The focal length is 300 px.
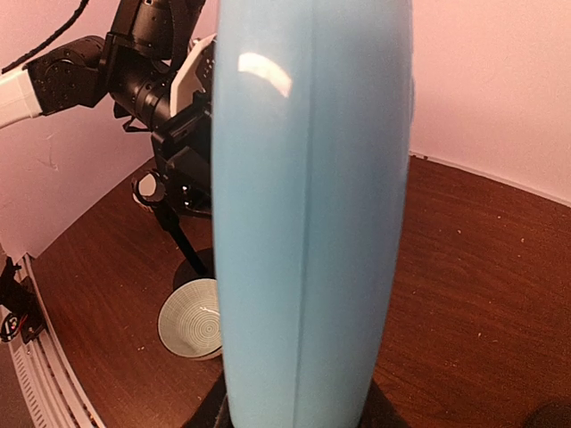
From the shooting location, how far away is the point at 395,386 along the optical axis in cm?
29.0

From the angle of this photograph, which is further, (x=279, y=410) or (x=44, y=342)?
(x=44, y=342)

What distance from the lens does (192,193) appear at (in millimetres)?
214

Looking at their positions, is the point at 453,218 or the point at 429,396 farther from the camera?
the point at 453,218

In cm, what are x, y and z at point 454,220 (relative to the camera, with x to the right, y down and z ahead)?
(26.7, 1.4, 44.2)

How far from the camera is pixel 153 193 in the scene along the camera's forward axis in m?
0.303

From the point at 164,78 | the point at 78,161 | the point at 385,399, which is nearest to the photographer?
the point at 385,399

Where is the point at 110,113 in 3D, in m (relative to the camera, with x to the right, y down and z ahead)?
(-0.494, -0.270, 0.701)

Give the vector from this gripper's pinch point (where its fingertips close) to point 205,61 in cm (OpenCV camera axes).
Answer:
(-5.2, -14.5, 7.0)

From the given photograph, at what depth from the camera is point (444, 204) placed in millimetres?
471

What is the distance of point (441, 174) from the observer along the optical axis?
1.730ft

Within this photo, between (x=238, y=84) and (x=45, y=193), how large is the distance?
2.806ft

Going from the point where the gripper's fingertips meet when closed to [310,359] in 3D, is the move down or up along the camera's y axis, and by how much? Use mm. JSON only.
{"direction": "up", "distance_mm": 29}

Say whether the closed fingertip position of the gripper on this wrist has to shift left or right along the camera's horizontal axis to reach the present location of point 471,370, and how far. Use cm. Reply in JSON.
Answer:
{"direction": "right", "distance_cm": 21.1}

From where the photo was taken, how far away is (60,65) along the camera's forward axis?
18.3 cm

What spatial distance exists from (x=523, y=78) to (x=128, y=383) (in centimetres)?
77.2

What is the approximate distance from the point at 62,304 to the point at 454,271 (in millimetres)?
690

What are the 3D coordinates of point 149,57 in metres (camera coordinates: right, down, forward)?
(-0.117, -0.128, 0.210)

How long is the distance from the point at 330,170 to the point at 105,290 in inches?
22.35

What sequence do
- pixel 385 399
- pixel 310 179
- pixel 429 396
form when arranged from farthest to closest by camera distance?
1. pixel 429 396
2. pixel 385 399
3. pixel 310 179

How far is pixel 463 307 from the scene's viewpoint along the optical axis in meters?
0.338

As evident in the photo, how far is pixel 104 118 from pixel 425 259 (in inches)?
32.42

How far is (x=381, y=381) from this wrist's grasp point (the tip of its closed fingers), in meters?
0.269

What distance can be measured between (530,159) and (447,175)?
0.577 ft

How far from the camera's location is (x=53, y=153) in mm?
603

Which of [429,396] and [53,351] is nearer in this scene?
[429,396]

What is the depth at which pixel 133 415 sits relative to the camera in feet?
0.988
